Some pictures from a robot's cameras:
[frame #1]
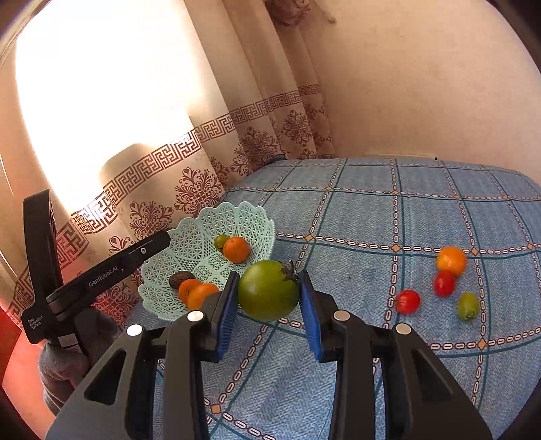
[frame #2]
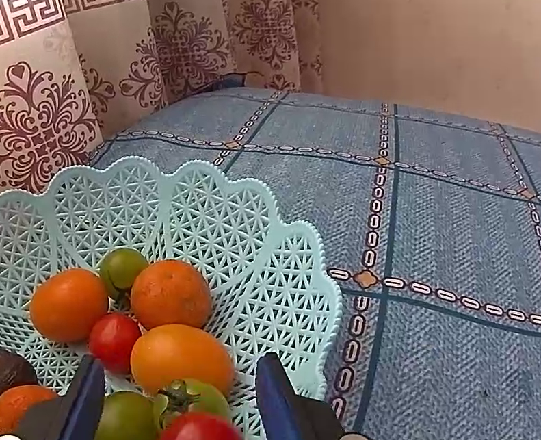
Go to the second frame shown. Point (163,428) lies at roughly 12.4 centimetres from the camera.
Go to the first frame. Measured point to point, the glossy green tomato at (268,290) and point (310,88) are 104.6 centimetres apart.
